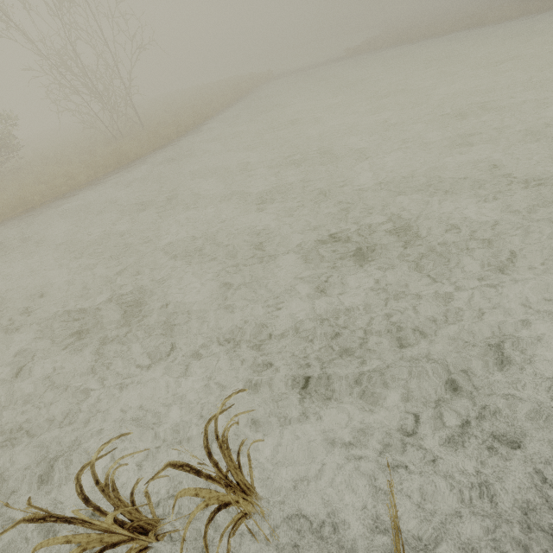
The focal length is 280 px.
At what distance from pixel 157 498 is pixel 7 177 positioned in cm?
2087

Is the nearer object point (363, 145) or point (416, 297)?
point (416, 297)

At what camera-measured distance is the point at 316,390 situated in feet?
10.8

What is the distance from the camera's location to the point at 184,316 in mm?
4781

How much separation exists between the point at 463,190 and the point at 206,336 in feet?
19.3

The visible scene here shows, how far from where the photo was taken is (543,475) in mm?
2312

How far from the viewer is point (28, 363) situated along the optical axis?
4.79m

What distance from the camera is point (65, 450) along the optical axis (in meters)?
3.45

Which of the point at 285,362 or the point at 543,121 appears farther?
the point at 543,121

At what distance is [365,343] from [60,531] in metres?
3.86

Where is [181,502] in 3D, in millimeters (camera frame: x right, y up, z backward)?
(-953, -2255, -2760)

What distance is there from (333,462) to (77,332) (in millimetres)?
4939

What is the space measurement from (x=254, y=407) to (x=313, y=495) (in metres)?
1.07

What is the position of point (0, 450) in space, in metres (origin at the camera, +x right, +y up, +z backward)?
(-3.65, -2.30, -3.65)

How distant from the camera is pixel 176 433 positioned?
10.8 feet

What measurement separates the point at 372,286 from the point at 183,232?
501 centimetres

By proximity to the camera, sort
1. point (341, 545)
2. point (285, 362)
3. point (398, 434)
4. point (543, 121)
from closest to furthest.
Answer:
1. point (341, 545)
2. point (398, 434)
3. point (285, 362)
4. point (543, 121)

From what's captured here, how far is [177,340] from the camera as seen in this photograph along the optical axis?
441cm

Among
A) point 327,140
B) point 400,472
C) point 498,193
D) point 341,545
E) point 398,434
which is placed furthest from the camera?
point 327,140

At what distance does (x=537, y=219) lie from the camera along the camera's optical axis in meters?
4.62

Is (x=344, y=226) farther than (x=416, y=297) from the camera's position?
Yes

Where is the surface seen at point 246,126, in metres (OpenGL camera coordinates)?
(-1.60, 8.02, -14.80)

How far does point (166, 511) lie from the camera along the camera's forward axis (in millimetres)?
2729
